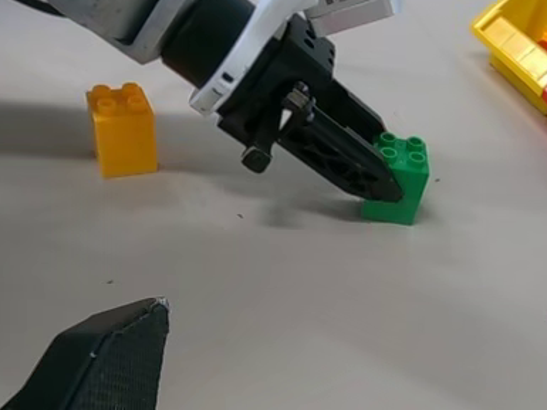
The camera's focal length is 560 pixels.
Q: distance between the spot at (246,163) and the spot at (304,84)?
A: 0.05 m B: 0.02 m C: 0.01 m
A: 0.05 m
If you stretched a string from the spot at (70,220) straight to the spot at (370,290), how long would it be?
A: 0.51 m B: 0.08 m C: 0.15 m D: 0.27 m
C: 0.15 m
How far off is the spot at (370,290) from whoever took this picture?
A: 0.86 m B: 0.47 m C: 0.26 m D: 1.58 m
C: 0.26 m
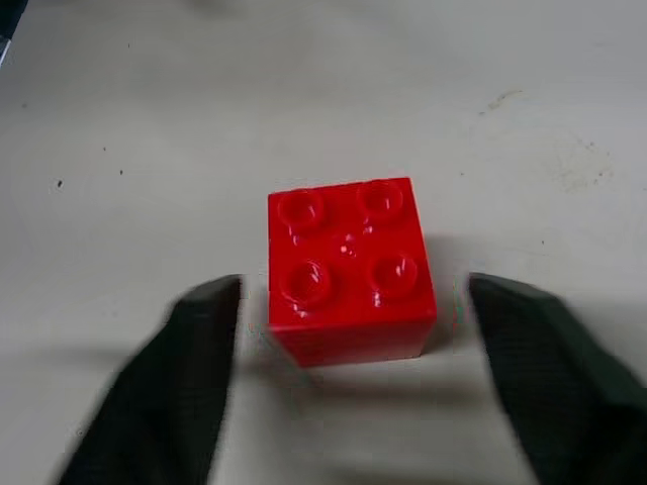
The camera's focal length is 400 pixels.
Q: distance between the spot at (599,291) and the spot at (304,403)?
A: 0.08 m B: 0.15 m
A: 0.08 m
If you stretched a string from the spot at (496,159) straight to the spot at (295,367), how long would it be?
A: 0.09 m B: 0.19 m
A: 0.09 m
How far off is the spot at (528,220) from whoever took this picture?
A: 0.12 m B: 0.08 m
A: 0.12 m
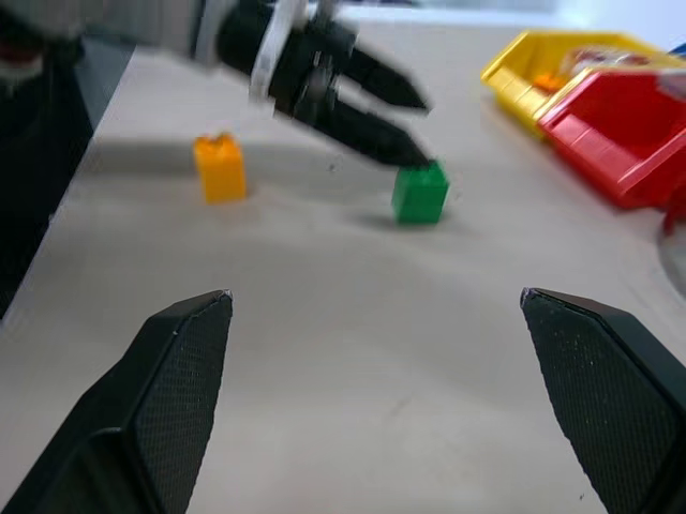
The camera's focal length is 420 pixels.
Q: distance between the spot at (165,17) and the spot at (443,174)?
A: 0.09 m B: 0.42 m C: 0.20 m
C: 0.20 m
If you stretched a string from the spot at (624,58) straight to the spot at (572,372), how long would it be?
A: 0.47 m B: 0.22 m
A: 0.47 m
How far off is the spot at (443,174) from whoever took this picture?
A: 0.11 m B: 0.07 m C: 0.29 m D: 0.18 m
C: 0.29 m
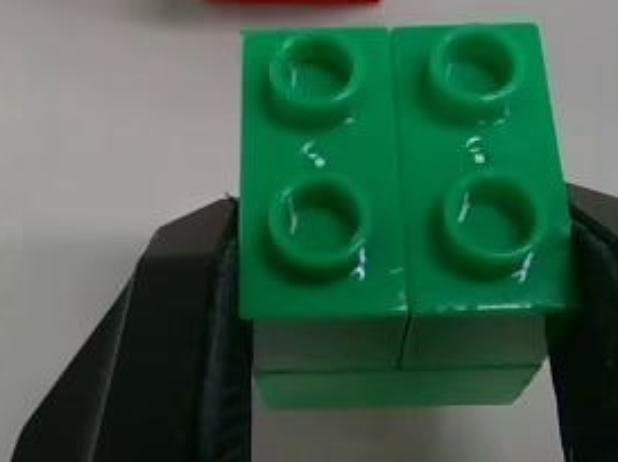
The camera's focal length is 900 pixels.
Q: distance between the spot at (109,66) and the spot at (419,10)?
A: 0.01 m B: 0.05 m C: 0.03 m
B: 0.05 m
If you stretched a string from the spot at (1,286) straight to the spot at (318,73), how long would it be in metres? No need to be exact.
0.07 m.
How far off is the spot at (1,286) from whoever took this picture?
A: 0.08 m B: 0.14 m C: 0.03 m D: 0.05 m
B: 0.14 m
